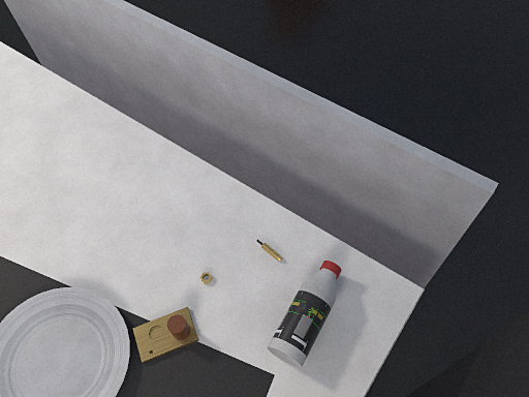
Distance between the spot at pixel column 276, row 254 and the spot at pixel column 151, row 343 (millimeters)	230
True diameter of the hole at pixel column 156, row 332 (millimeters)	22
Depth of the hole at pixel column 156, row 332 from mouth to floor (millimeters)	3
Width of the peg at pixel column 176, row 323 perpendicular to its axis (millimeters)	26
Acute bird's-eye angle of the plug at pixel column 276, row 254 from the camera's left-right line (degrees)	42
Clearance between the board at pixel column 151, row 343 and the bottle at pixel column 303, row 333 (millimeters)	104
